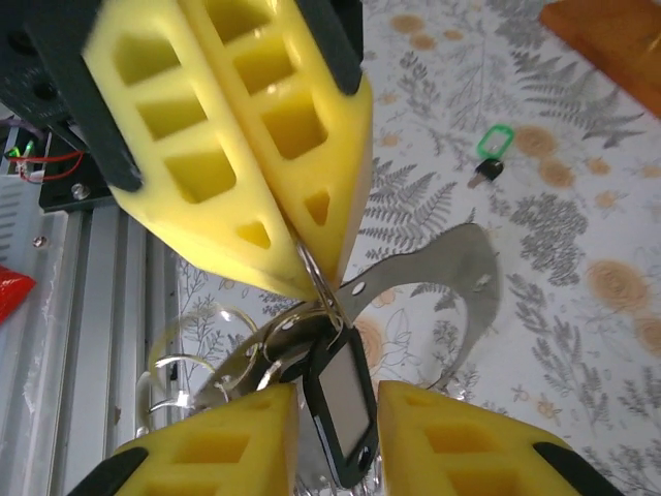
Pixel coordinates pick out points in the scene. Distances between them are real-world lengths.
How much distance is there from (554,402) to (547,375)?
16 millimetres

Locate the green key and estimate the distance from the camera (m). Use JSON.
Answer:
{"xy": [491, 152], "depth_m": 0.355}

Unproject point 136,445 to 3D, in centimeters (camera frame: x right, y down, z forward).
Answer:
(-3.2, 3.2, 6.5)

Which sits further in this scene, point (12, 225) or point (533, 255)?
point (12, 225)

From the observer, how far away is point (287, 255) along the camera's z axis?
72 mm

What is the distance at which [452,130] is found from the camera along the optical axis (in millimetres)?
372

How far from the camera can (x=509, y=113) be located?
384 mm

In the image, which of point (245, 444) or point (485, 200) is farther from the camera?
point (485, 200)

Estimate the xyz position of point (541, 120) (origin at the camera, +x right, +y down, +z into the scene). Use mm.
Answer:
(196, -120, 377)

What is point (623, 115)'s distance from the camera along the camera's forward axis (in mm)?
379

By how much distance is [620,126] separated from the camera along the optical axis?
371mm

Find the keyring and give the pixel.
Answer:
[321,290]

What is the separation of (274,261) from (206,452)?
0.035m

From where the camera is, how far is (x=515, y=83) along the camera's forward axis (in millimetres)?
407

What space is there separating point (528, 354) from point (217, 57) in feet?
0.862

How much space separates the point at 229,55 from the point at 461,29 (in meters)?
0.473

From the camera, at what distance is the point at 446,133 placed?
0.370 meters

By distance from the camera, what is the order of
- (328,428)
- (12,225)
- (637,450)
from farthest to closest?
(12,225), (637,450), (328,428)

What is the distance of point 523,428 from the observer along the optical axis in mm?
67

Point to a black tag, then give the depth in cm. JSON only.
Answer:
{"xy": [341, 408], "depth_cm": 10.3}
